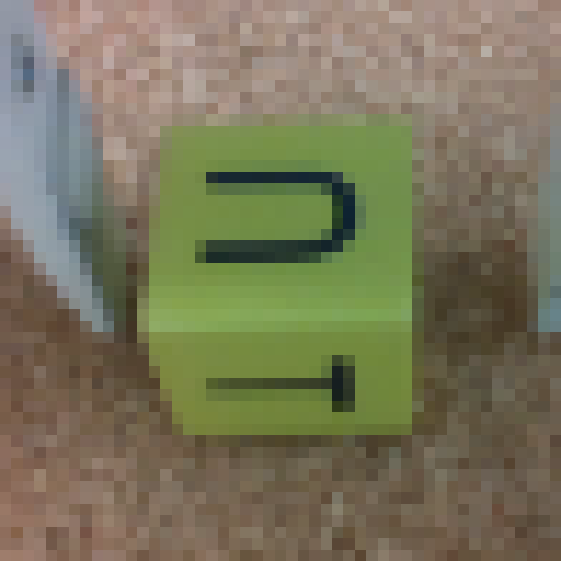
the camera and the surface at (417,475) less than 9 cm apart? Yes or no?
No.
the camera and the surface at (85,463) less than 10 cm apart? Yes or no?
No.
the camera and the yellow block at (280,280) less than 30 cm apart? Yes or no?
Yes.
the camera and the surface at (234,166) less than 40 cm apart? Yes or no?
Yes.
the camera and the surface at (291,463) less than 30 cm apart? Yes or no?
Yes.
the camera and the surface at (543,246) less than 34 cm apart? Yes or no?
Yes.
